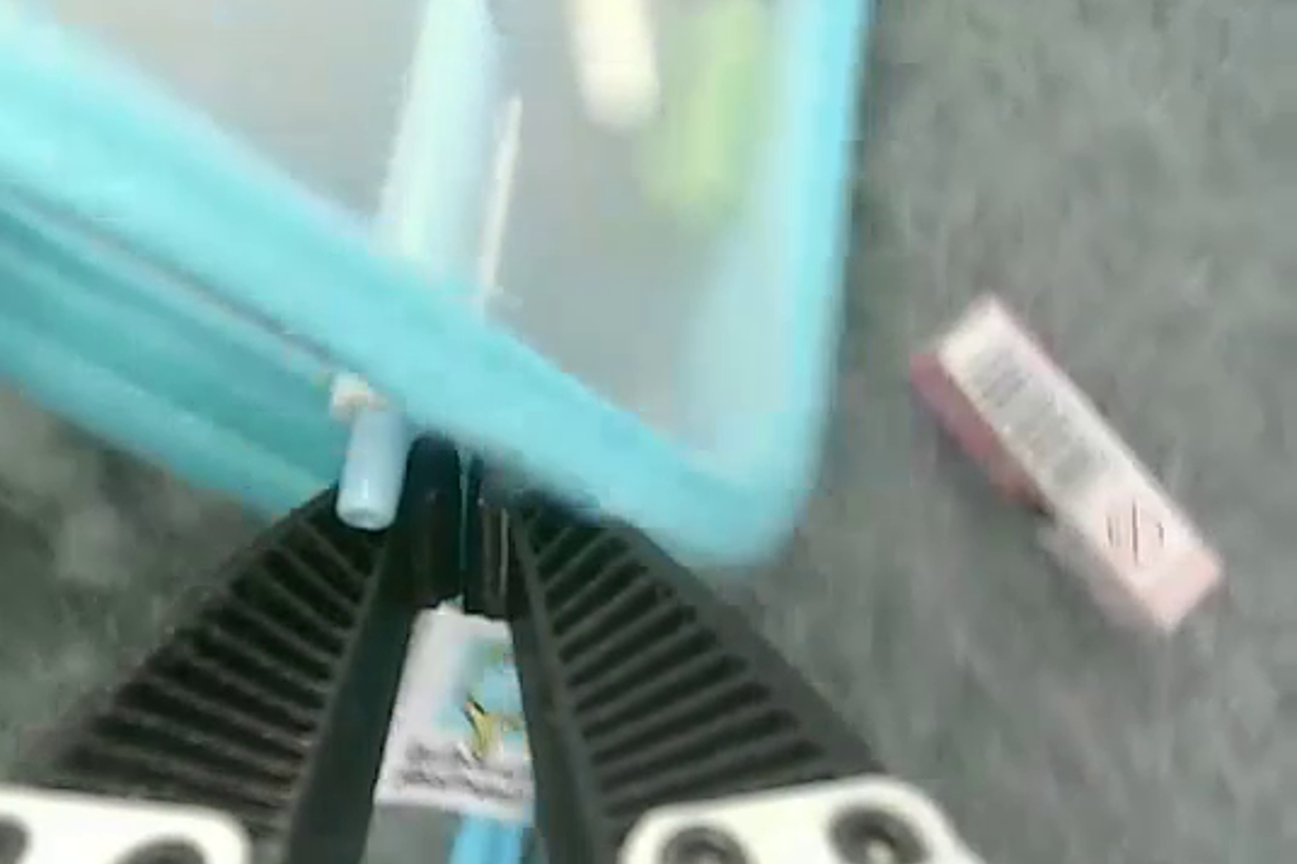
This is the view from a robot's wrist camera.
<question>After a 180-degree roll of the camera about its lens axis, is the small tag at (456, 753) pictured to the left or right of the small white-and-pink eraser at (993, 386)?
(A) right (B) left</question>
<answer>(A)</answer>
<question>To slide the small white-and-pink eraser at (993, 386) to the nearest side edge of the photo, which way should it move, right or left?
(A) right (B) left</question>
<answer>(A)</answer>
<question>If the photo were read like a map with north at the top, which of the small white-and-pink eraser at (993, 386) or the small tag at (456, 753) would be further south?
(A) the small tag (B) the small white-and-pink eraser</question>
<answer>(A)</answer>
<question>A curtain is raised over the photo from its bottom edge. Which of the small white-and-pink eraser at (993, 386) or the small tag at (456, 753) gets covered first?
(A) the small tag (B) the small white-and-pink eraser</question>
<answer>(A)</answer>
